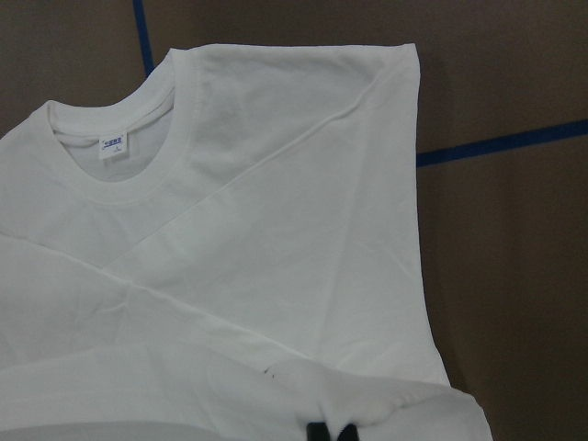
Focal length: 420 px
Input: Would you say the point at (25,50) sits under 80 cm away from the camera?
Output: yes
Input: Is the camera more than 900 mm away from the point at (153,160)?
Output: no
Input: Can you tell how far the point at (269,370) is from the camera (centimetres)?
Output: around 19.6 cm
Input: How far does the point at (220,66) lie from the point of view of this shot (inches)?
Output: around 14.2 in
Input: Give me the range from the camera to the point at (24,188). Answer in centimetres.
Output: around 43.9 cm
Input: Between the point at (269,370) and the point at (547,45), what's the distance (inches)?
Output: around 10.9 in
